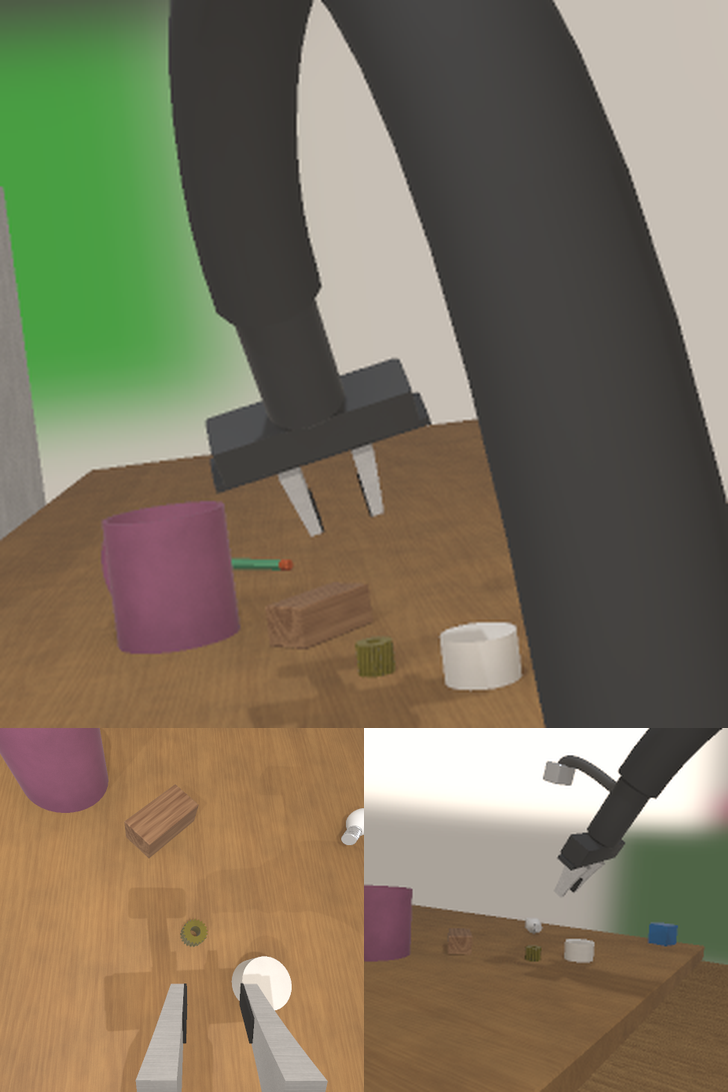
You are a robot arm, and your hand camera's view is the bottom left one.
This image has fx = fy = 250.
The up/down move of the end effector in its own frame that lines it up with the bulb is 8.2 centimetres up.
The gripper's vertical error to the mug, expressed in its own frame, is 13.6 centimetres up.
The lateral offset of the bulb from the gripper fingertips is 18.6 centimetres to the right.
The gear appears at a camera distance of 23.9 centimetres.
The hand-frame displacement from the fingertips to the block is 4.3 centimetres to the left, 8.6 centimetres up and 15.2 centimetres forward.
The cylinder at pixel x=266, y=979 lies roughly 10.5 centimetres from the fingertips.
